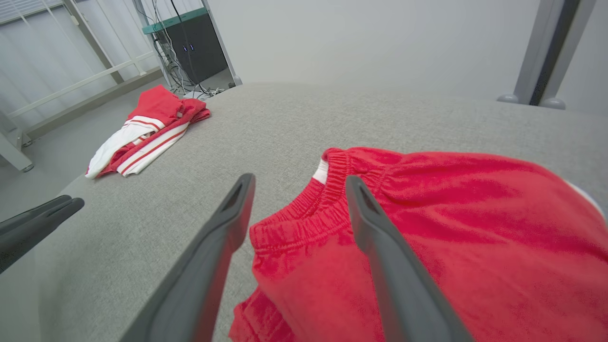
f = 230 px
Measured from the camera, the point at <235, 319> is 138 mm away.
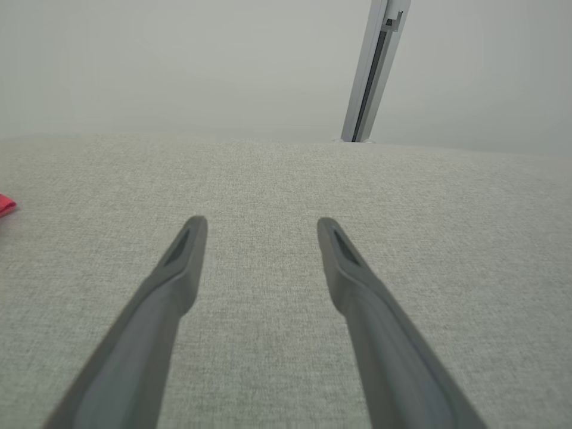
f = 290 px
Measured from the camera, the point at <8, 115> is 573 mm away.
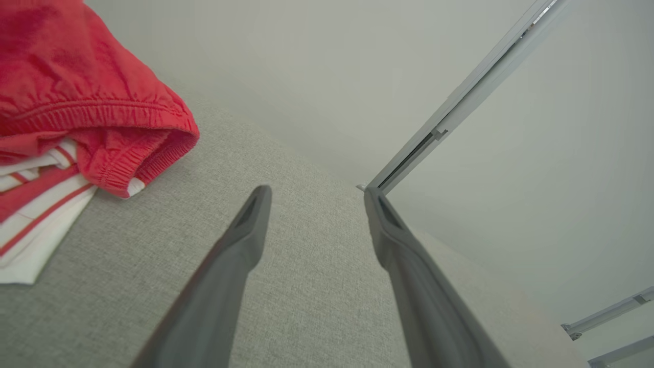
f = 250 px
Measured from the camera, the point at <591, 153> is 640 mm away.
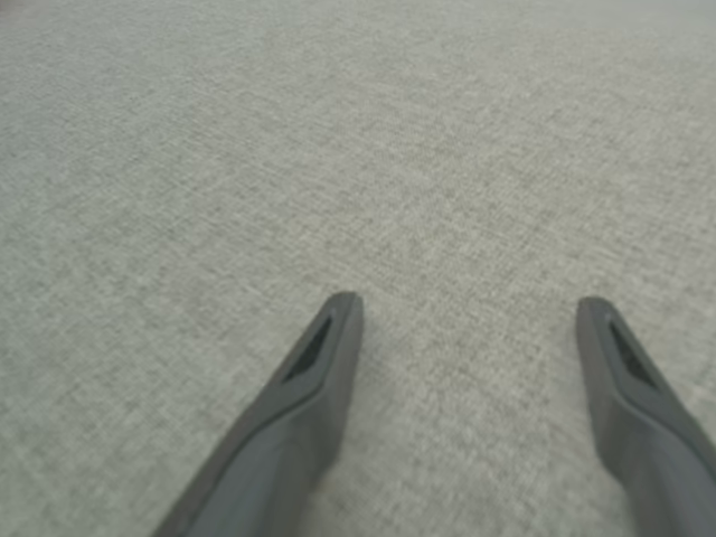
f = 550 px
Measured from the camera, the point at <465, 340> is 98 mm away.
